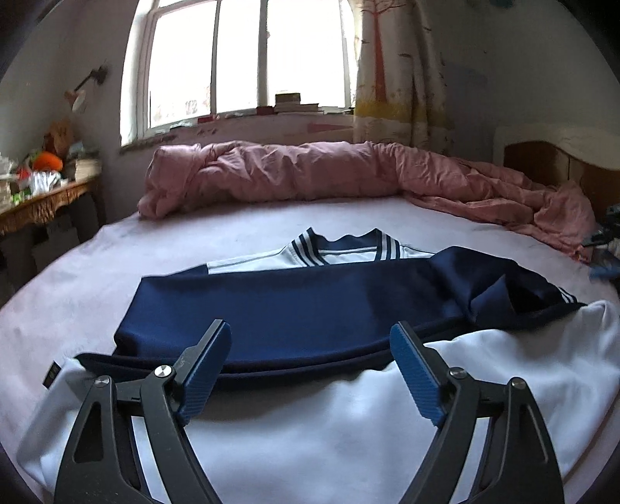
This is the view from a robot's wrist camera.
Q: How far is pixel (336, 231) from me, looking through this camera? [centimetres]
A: 50 cm
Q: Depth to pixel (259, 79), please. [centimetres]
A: 99 cm
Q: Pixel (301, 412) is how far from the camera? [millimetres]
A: 138 mm
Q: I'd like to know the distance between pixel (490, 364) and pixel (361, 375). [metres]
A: 0.10 m
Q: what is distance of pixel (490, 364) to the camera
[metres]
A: 0.13 m
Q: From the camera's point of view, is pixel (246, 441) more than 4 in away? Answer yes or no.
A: yes
